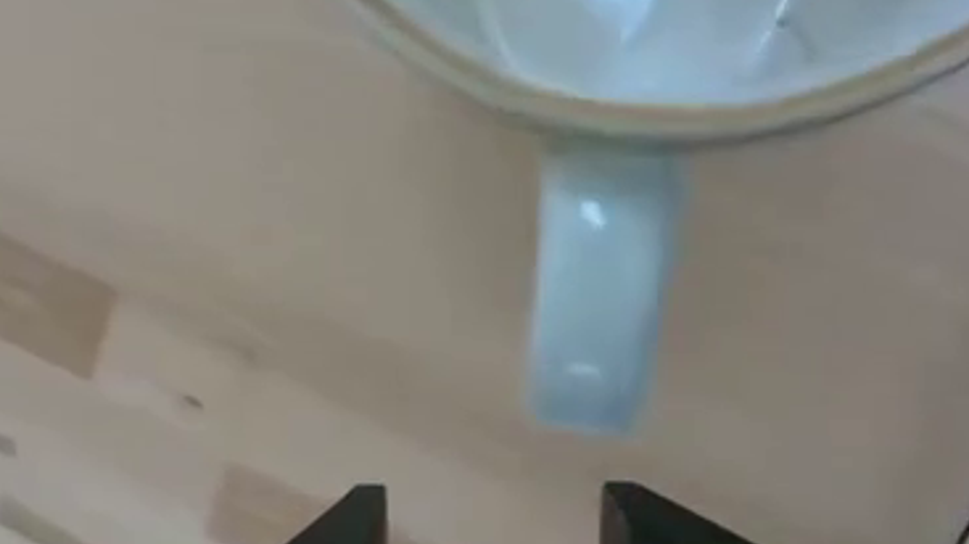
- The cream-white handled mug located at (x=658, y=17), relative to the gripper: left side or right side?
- right
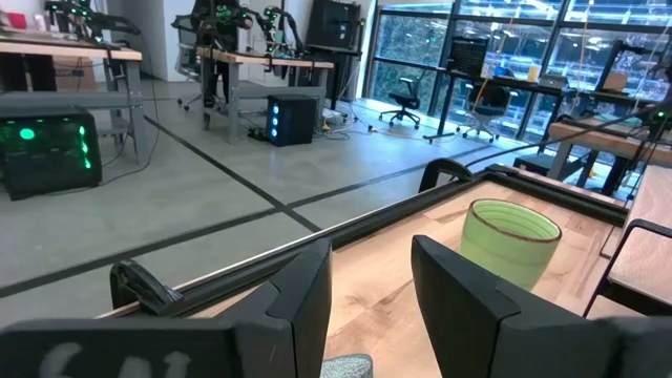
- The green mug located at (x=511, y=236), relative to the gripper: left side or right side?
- right
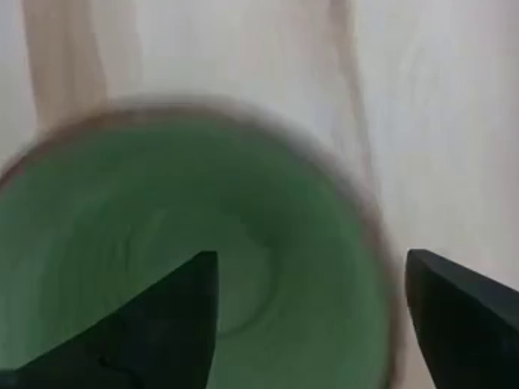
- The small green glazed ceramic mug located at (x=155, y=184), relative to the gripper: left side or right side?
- left
